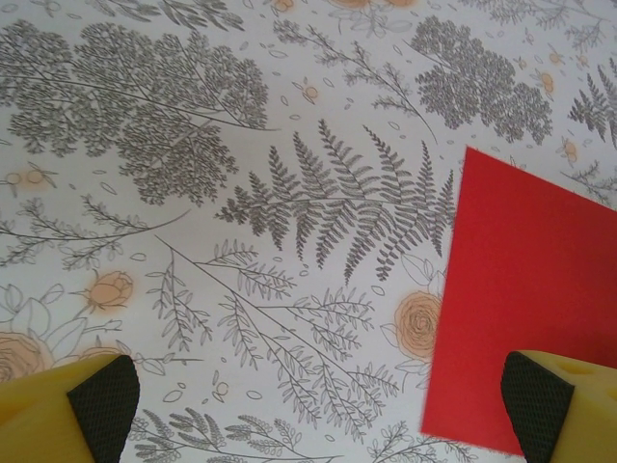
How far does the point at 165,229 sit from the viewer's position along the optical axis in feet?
0.65

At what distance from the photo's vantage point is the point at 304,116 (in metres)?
0.23

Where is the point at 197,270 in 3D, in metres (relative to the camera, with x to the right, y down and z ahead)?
(-0.060, 0.020, 0.197)

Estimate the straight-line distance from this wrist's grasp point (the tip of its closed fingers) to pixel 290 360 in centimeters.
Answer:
11.4

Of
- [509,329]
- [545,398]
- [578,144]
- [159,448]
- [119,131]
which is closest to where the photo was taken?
[545,398]

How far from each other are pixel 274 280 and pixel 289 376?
0.170ft

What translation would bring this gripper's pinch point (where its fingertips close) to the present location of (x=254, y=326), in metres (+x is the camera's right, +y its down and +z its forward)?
(-0.032, 0.016, 0.106)

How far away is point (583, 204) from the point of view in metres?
0.29

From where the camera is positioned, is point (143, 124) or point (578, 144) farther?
point (578, 144)

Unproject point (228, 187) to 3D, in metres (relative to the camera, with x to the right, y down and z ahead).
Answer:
(-0.047, -0.025, 0.211)

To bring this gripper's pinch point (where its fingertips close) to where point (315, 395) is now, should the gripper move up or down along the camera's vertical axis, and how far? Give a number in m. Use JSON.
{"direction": "down", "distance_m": 0.054}

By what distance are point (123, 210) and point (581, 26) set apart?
399 mm

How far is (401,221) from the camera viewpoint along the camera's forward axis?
9.37 inches

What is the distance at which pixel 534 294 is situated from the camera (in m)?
0.26

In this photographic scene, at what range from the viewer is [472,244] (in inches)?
9.84

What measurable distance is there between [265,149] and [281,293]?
0.08 metres

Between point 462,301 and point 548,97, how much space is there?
0.19 metres

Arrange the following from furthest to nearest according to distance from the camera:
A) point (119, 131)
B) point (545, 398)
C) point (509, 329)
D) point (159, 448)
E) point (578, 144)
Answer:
point (578, 144), point (509, 329), point (119, 131), point (159, 448), point (545, 398)

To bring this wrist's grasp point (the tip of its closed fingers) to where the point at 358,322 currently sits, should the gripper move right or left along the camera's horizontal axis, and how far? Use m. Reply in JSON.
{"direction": "right", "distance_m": 0.025}

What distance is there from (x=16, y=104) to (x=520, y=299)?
1.039 ft

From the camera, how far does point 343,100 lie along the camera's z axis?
244 millimetres

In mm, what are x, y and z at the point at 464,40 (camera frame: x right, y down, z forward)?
(117, -147, 285)

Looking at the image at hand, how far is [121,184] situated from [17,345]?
0.288 ft

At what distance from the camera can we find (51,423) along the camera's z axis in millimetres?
66

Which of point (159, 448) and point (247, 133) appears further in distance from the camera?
point (247, 133)

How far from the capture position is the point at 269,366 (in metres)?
0.20

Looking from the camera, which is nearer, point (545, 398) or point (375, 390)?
point (545, 398)
